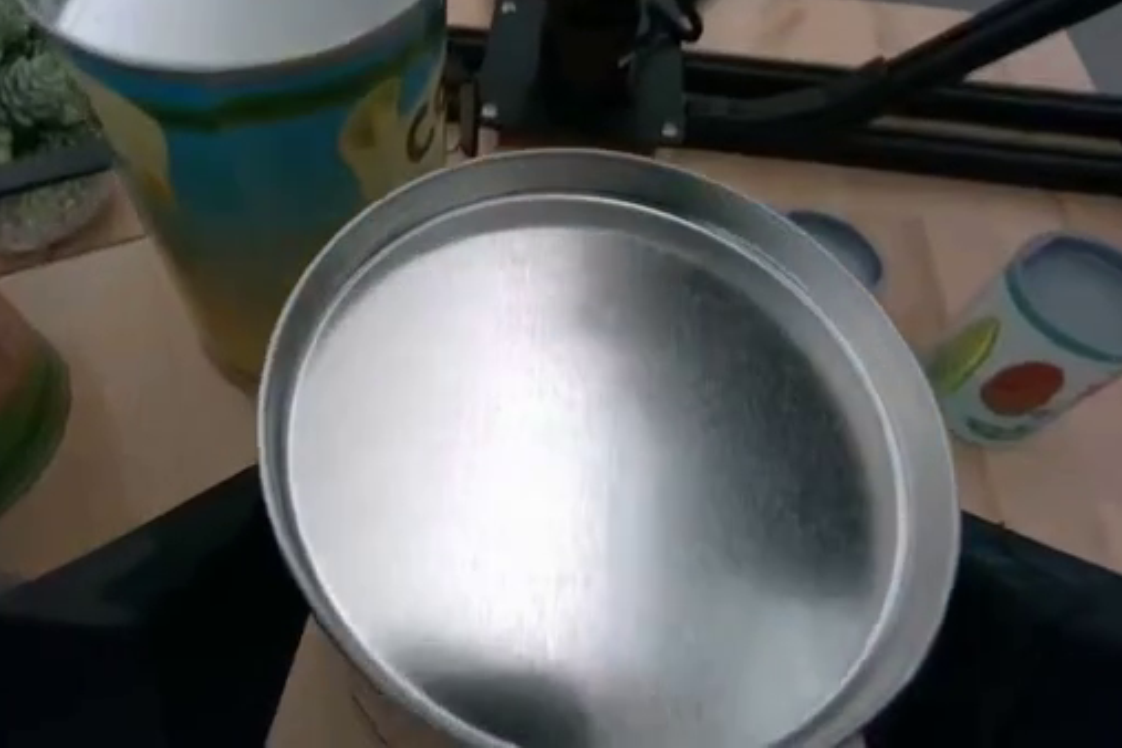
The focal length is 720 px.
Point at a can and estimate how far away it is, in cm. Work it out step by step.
Location: (1072, 317)
Endpoints: (1003, 275), (1084, 399)
Size in pixels = √((1084 - 1003)² + (399 - 275)²) = 148 px
Physical size ≈ 6.3 cm
Distance from the camera = focal length × physical size / size in pixels = 720 × 6.3 / 148 = 30.6 cm
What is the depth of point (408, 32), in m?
0.110
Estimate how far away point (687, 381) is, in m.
0.086
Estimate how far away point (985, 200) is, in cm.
44.2
